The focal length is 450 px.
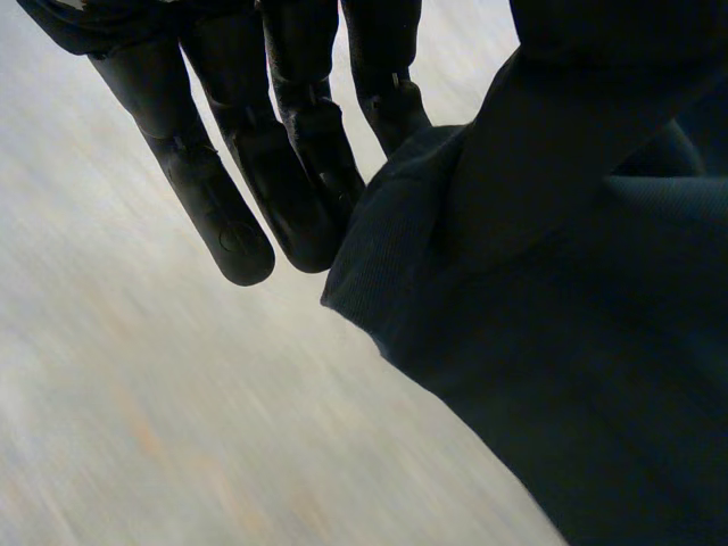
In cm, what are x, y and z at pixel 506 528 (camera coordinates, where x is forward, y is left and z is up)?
(46.7, -14.9, -26.5)

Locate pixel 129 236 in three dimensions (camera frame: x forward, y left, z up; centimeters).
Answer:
(49.9, 26.5, 4.6)

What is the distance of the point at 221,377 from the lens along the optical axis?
0.482 meters

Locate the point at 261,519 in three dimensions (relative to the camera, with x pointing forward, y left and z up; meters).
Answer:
(0.462, 0.108, -0.253)

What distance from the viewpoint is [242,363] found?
485mm

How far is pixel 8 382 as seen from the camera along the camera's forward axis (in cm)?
46.1

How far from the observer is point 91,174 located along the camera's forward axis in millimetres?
507

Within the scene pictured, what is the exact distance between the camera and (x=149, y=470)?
1.508ft

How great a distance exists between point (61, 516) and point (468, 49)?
708mm

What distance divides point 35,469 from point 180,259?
25.4 centimetres

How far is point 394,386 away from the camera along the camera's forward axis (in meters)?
0.490

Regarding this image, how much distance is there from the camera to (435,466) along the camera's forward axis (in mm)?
476

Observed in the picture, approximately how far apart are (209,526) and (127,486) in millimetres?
94

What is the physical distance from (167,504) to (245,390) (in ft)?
0.446

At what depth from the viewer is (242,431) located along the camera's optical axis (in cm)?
47.5

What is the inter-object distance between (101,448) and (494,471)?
1.357ft

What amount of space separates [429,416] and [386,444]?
5.5 cm

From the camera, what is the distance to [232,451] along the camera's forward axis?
47.5 cm
